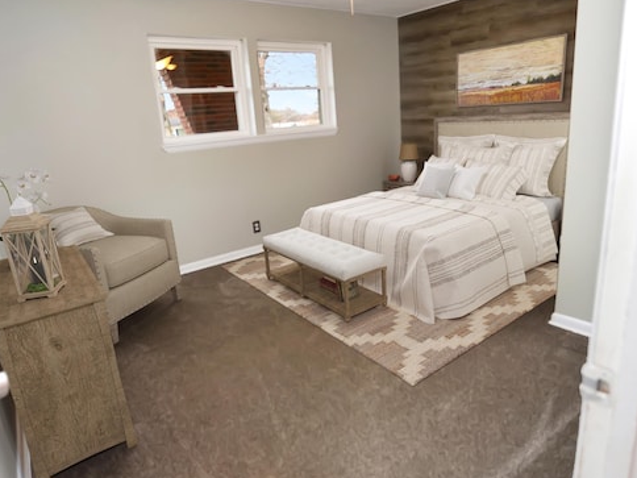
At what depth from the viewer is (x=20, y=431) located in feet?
6.44

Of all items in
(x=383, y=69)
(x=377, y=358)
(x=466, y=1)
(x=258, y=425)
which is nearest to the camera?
(x=258, y=425)

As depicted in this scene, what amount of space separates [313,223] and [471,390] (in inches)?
74.8

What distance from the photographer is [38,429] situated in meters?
1.68

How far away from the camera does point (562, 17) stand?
11.5 ft

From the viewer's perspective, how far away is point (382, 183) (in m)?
5.21

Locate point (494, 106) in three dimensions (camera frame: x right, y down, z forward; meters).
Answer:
(1.77, -1.33, 4.15)

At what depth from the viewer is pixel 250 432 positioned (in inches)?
76.4

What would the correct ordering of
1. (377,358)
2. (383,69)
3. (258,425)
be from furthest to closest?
1. (383,69)
2. (377,358)
3. (258,425)

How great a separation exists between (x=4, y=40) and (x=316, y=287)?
2730 millimetres

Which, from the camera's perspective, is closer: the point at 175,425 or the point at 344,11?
the point at 175,425

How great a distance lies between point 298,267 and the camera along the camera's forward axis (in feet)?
12.1

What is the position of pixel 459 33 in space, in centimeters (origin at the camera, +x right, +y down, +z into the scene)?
(147, -212, 427)

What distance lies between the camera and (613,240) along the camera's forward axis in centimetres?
51

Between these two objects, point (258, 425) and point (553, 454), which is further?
point (258, 425)

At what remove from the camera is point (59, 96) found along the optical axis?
3.14 m

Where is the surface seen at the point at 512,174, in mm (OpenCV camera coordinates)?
(1661, -552, 3548)

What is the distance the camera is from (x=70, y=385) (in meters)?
1.70

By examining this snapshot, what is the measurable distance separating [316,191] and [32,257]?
10.5ft

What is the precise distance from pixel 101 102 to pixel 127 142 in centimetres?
34

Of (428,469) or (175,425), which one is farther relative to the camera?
(175,425)

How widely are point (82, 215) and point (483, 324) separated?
284cm

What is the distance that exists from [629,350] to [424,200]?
3111mm
